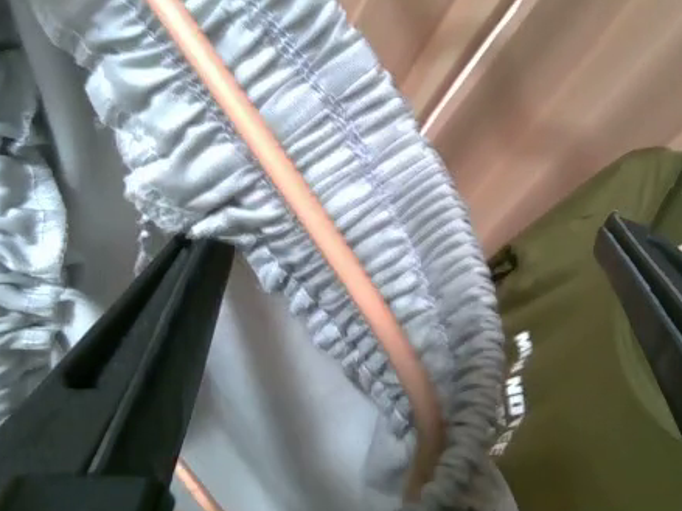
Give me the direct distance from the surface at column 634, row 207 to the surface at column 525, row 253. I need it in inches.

6.1 inches

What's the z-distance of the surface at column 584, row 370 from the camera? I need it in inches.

15.8 inches

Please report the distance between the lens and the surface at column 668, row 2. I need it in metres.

0.479 metres

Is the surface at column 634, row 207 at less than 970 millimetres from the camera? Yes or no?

yes

